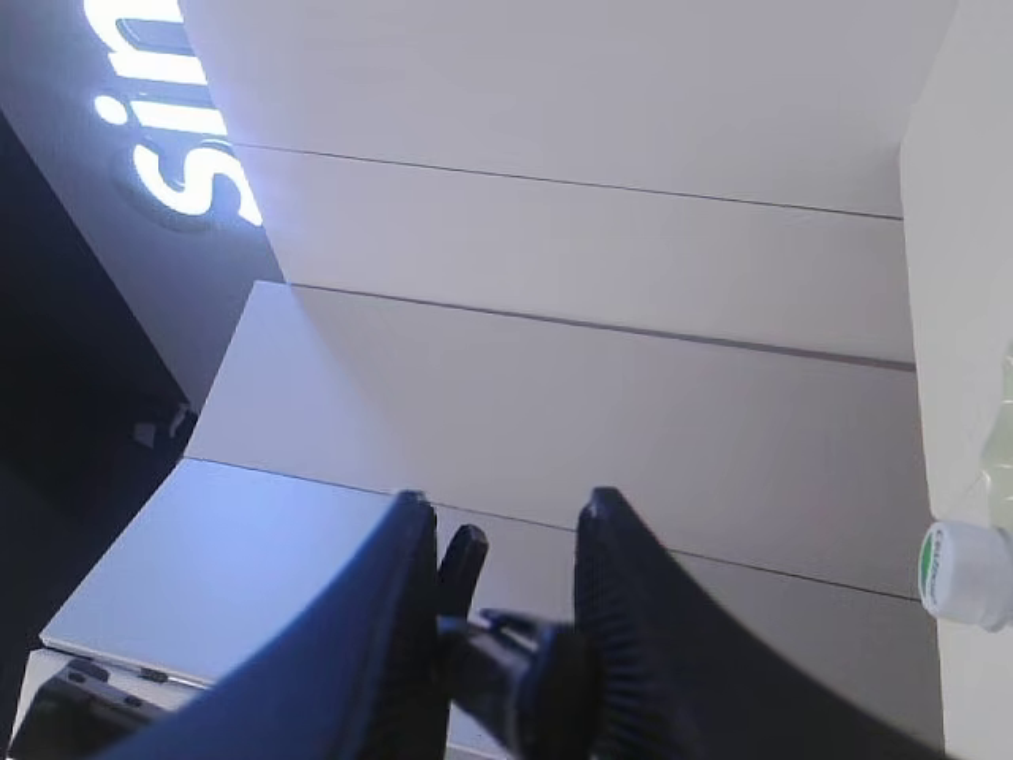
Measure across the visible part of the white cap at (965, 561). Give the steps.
Real size ≈ 3.1 cm
Endpoints: (965, 524), (965, 623)
Apparent size = 623 − 524 = 99 px
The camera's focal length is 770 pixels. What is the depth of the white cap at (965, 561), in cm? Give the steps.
Distance = focal length × real size ÷ apparent size = 770 × 3.1 ÷ 99 = 24.1 cm
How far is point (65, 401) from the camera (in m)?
3.518
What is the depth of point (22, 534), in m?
3.247
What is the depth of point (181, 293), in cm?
314.5
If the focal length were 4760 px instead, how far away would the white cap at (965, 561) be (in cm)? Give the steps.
Distance = focal length × real size ÷ apparent size = 4760 × 3.1 ÷ 99 = 149.1 cm
